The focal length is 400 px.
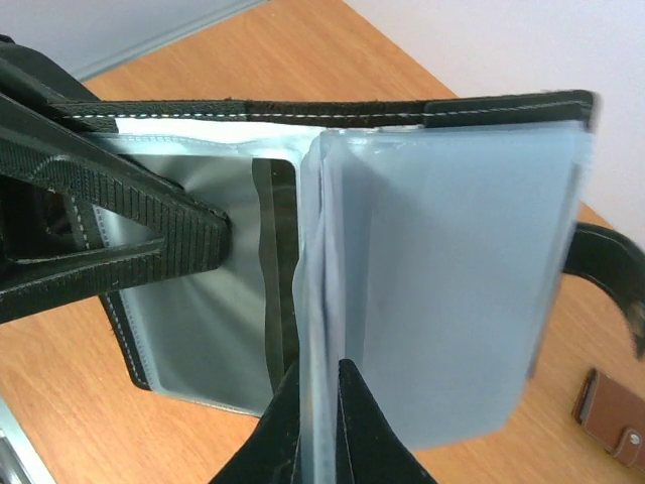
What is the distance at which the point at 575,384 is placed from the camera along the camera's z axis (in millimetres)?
462

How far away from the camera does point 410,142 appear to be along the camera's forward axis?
88 millimetres

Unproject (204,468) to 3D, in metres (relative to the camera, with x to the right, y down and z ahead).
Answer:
(-0.109, 0.217, 0.371)

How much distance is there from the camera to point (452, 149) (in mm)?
90

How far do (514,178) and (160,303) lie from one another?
0.105 meters

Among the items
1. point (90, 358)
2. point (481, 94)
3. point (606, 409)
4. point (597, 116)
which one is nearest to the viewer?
point (90, 358)

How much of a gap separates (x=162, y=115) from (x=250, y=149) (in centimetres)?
2.2

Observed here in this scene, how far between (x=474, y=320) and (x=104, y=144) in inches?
4.39

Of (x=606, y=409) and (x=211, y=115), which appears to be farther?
(x=606, y=409)

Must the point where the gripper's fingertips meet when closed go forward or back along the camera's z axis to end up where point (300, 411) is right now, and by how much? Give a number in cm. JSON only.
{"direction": "back", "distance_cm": 2.0}

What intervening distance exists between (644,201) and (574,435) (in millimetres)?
318

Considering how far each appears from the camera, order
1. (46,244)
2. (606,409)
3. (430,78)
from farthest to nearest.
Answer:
1. (430,78)
2. (606,409)
3. (46,244)

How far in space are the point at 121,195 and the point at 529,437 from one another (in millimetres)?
490

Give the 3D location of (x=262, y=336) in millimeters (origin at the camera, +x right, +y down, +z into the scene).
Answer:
(-17, 29, 118)

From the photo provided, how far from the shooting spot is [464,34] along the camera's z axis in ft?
1.870

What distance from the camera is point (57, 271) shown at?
0.328 feet

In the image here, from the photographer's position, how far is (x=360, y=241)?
0.321 ft

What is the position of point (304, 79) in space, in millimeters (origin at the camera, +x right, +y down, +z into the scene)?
(-23, -244, 603)

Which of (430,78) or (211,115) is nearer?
(211,115)

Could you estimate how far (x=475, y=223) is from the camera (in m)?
0.100

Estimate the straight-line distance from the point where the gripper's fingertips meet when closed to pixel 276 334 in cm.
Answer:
2.5

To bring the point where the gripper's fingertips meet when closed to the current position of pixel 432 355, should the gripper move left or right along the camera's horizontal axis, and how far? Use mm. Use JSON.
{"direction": "right", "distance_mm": 33}

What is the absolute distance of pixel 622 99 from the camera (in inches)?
18.62

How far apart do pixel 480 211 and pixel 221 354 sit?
8.8 cm

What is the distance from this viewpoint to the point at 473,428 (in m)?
0.136

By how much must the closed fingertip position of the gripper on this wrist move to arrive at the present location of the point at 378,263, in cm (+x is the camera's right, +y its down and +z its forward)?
(1.4, -2.8, 0.6)

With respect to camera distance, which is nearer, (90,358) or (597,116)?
(90,358)
